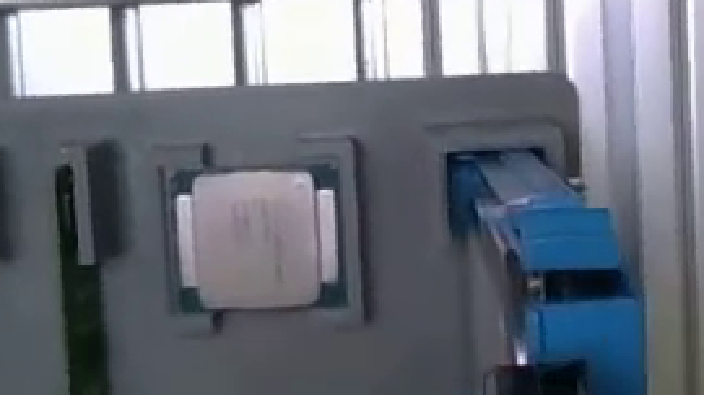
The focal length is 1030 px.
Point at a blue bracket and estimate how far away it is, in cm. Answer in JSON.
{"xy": [575, 292], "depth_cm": 18.3}
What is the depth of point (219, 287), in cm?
31.4
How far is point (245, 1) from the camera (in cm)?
33.2
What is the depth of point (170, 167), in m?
0.318
